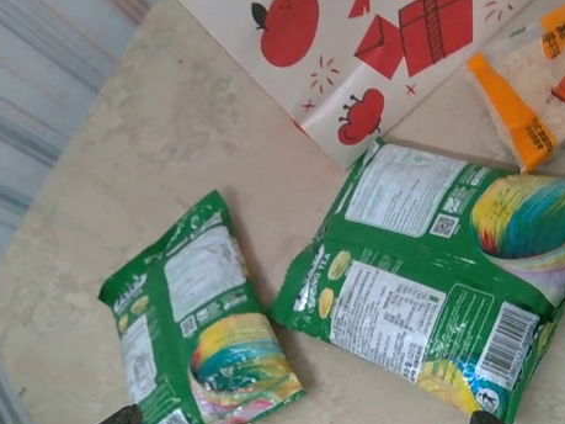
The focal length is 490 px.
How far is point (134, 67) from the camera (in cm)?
55.6
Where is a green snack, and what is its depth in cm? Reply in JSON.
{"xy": [453, 280], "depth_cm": 23.5}
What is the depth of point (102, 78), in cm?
64.1
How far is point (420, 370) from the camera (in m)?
0.237
